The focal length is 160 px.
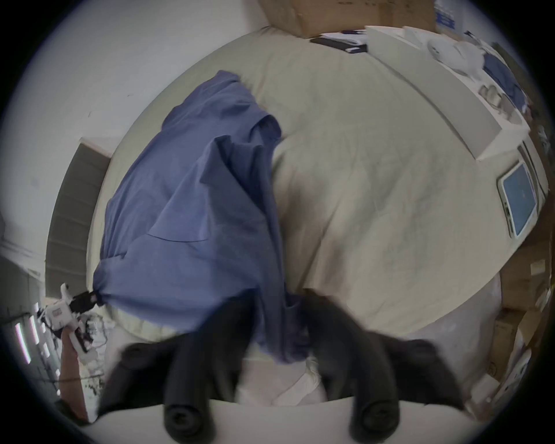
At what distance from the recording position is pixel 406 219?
11.0cm

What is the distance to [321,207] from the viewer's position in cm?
13.8

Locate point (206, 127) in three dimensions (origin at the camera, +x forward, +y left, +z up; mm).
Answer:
(210, 109, 145)

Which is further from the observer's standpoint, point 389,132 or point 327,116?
point 327,116

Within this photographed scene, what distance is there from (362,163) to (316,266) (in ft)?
0.334

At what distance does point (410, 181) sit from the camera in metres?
0.114

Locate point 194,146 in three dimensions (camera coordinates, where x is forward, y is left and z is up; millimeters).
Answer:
(207, 121, 112)

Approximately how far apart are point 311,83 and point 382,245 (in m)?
0.237

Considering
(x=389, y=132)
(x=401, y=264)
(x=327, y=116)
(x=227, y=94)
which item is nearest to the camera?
(x=401, y=264)

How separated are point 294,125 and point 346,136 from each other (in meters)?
0.062

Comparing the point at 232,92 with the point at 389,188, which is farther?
the point at 232,92

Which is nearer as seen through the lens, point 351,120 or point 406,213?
point 406,213

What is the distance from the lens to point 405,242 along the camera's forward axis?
10.7cm

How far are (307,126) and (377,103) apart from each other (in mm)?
98

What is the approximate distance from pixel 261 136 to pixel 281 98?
86 mm

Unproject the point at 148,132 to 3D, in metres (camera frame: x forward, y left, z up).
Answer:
(0.388, 0.437, 0.303)

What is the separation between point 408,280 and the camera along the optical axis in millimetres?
99

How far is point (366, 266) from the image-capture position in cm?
11.4

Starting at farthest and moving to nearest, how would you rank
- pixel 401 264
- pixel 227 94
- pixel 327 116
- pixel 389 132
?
pixel 227 94 → pixel 327 116 → pixel 389 132 → pixel 401 264

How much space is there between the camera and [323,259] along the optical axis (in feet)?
0.417

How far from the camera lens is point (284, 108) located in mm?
184

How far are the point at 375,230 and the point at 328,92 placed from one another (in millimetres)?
188

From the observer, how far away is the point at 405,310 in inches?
3.67
